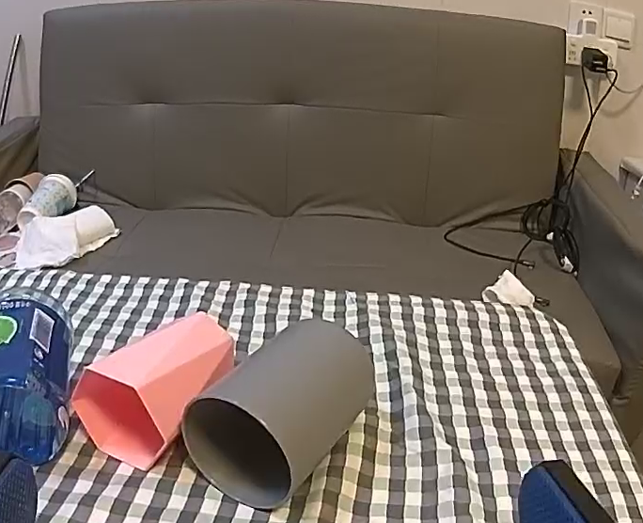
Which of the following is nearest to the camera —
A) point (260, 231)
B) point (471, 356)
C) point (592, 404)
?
point (592, 404)

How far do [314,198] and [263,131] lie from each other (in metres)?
0.174

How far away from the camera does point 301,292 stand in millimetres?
504

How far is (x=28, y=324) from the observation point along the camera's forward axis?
319 millimetres

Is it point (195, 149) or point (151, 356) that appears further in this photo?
point (195, 149)

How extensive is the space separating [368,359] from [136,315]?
0.705 ft

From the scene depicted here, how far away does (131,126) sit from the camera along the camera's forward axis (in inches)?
46.61

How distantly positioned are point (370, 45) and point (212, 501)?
40.12 inches

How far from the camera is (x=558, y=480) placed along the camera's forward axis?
0.094 meters

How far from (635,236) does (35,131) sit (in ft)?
4.151

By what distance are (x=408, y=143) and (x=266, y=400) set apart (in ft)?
3.168

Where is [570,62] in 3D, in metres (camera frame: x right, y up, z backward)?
(0.559, 0.446, -1.160)

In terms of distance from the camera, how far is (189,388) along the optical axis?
0.320m

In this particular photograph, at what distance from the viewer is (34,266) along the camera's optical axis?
92.3 cm

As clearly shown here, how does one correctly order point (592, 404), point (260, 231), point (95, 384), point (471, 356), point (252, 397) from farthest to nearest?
point (260, 231) → point (471, 356) → point (592, 404) → point (95, 384) → point (252, 397)

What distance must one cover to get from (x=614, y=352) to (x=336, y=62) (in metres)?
0.758

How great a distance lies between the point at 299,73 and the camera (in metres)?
1.144

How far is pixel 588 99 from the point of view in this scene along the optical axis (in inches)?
46.24

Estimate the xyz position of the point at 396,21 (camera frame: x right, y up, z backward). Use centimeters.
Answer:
(15.7, 48.9, -110.7)

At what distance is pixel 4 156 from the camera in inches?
43.72

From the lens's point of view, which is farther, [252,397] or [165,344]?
[165,344]

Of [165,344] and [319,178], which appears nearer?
[165,344]

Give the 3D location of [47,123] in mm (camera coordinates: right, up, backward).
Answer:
(-620, 323, -1196)
